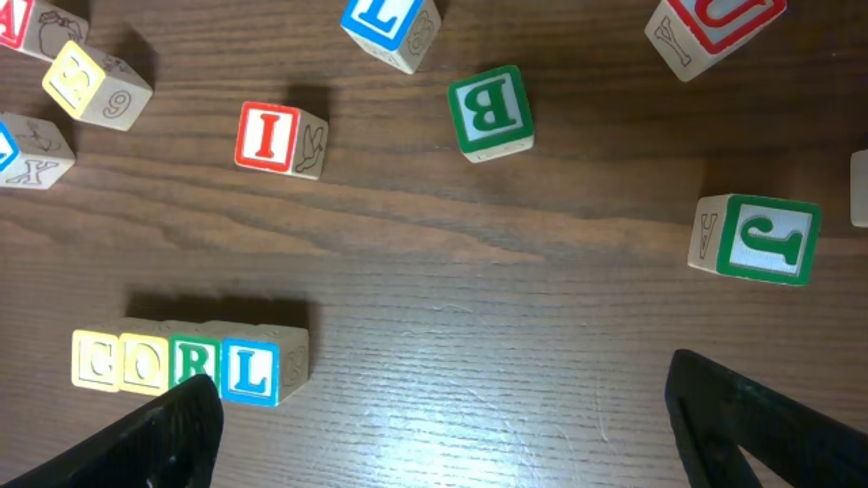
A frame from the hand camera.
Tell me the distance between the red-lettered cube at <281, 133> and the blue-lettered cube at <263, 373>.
Approximately 0.111 metres
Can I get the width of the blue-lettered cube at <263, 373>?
Approximately 0.040 metres
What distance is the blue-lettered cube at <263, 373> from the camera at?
Approximately 0.204 metres
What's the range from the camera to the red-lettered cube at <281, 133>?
Approximately 0.198 metres
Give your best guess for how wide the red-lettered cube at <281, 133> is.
Approximately 0.040 metres
